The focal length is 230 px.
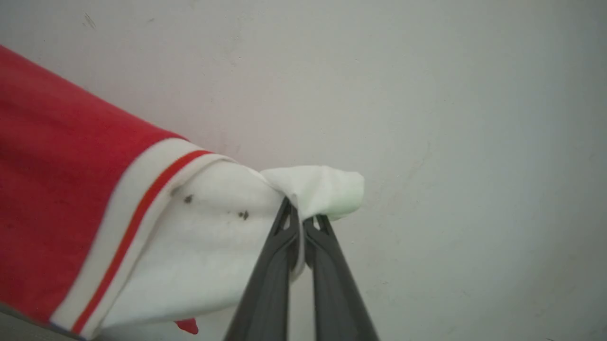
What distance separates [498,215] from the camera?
0.310 metres

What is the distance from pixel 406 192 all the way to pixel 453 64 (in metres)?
0.155

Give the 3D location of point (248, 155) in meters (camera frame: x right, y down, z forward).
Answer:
(-0.063, -0.017, 0.280)

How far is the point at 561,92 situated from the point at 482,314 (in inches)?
13.70

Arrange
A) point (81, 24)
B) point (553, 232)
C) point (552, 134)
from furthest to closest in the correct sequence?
point (553, 232) > point (552, 134) > point (81, 24)

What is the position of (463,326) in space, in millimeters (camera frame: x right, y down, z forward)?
(270, 264, 379)

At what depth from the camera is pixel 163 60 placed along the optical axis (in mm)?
245

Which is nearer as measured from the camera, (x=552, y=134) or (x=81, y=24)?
(x=81, y=24)

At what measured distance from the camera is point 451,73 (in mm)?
248

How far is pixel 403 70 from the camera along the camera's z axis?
24.8 centimetres

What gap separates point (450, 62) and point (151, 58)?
0.317 m

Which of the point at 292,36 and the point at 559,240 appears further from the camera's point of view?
the point at 559,240

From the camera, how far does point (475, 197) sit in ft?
0.986

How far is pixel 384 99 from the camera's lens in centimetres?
25.9

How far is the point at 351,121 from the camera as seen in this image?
26.7cm

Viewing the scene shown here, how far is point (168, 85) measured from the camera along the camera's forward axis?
0.830 ft

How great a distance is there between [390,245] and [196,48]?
33.6cm

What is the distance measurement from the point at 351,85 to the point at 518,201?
27.7 centimetres

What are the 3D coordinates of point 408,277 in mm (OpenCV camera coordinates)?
(155, 158, 339)

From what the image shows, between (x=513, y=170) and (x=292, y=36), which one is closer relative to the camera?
(x=292, y=36)

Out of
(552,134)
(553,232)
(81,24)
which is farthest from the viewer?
(553,232)

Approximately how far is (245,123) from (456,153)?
0.831 feet

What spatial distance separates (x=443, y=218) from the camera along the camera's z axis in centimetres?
31.1
